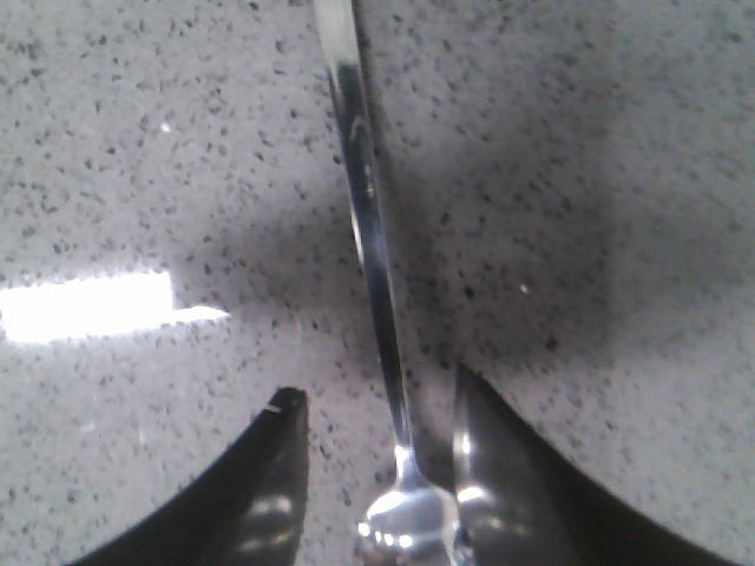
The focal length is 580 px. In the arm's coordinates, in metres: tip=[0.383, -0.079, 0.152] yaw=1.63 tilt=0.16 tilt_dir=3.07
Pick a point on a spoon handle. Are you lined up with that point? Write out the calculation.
Spoon handle: pixel (336, 24)
Where the gripper would land: (383, 359)
Error right in the image ≈ -0.009 m
Error up in the image ≈ 0.083 m
Image right, in the arm's axes = (cos(yaw), sin(yaw)) = (cos(1.63), sin(1.63)) = (-0.059, 0.998)
Image up, in the arm's axes = (-sin(yaw), cos(yaw)) = (-0.998, -0.059)
Move = error right × image right + error up × image up = -0.009 × (-0.059, 0.998) + 0.083 × (-0.998, -0.059) = (-0.082, -0.014) m
New position = tip + move = (0.383, -0.079) + (-0.082, -0.014) = (0.301, -0.093) m
Length of the move = √((-0.082)² + (-0.014)²) = 0.083 m
Lined up (within 0.02 m)? 0.083 ≥ 0.02, so no
